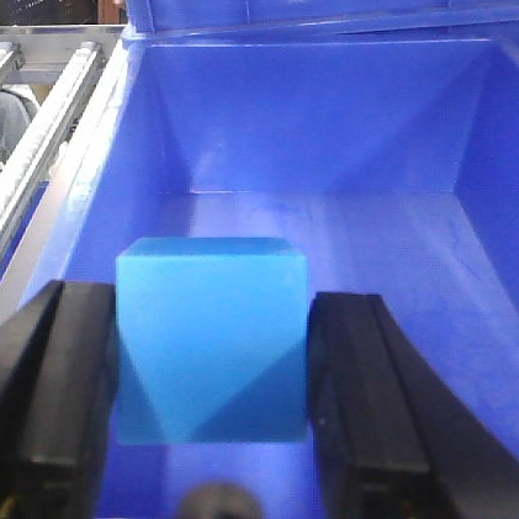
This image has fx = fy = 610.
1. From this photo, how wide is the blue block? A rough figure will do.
3 centimeters
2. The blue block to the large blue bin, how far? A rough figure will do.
53 centimeters
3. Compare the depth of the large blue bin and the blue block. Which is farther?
the large blue bin
